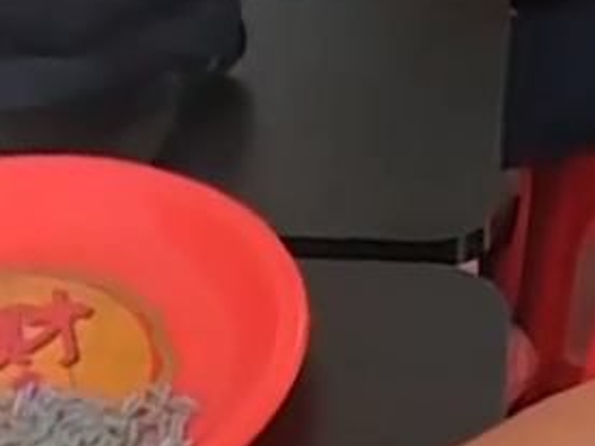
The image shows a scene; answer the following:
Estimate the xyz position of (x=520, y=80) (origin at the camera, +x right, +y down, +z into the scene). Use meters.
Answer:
(0.195, -0.124, 1.087)

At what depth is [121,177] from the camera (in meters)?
0.506

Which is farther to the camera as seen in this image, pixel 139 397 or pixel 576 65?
pixel 576 65

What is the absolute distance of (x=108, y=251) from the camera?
1.601ft

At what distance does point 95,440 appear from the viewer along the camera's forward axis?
0.401 metres

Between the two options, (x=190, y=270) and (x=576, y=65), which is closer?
(x=190, y=270)

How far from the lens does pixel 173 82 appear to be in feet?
1.939

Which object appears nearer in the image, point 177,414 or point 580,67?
point 177,414

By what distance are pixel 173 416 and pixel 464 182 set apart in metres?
0.910

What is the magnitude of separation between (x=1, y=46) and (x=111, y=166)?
15.1 centimetres

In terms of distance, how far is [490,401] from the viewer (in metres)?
0.530

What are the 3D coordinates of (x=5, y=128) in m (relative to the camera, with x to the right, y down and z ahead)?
(-0.145, -0.047, 0.607)

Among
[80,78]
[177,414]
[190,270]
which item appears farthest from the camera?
[80,78]

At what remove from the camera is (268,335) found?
425 mm

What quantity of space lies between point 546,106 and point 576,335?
0.438m

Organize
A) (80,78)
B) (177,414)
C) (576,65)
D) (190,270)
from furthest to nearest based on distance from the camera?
(576,65), (80,78), (190,270), (177,414)

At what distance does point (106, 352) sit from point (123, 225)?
0.062 metres

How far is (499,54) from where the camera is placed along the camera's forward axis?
1040 mm

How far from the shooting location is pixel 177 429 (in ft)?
1.327

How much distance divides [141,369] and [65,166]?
11.1 cm

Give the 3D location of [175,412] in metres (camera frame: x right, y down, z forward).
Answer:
(-0.041, 0.064, 0.412)

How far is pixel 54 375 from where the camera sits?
0.434m

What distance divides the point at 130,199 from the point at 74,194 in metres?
0.025
